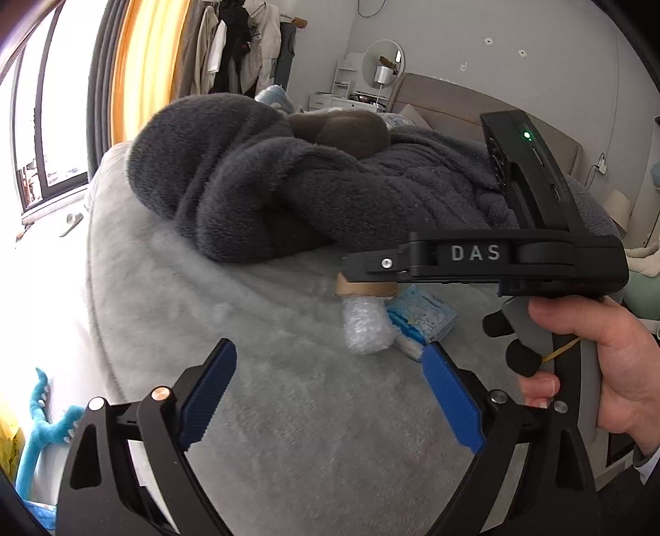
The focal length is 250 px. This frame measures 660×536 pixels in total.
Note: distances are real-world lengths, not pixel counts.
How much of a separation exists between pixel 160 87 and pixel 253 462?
191.3 cm

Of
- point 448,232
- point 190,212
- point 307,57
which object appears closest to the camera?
point 448,232

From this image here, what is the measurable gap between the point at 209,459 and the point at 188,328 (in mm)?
100

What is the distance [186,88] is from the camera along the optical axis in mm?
1029

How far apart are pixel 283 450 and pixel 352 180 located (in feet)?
0.76

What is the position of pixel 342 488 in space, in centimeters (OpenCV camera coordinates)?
(0.8, 11.8, 10.2)

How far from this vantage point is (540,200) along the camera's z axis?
3.41 inches

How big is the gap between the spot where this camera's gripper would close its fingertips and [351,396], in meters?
0.06

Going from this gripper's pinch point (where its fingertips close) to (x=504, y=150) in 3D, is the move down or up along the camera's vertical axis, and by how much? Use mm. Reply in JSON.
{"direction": "up", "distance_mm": 100}

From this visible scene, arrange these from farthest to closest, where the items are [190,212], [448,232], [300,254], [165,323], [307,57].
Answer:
[307,57]
[300,254]
[190,212]
[165,323]
[448,232]

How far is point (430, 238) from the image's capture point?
10.2 cm

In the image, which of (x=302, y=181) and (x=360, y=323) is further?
(x=302, y=181)

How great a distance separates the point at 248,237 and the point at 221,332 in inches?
3.76

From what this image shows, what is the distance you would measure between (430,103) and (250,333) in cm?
205.9

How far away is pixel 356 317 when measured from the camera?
7.24 inches

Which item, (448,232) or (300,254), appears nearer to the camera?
(448,232)

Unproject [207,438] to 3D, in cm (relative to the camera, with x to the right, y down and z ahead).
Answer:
(-7.0, 9.6, 11.3)

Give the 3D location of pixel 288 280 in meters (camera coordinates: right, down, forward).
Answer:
(-0.039, 0.007, 0.250)

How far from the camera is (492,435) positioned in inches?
1.98

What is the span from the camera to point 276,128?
0.28m

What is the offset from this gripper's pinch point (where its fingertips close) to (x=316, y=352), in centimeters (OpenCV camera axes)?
(-0.8, 2.3, 4.9)

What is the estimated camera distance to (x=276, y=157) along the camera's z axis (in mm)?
201

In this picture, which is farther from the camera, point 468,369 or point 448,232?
point 468,369

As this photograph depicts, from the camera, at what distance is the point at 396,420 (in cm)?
14.3

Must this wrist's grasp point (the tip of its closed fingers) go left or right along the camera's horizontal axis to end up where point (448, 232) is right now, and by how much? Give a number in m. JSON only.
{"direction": "right", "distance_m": 0.052}

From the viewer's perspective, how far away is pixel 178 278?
0.21 metres

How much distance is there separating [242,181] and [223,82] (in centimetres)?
160.7
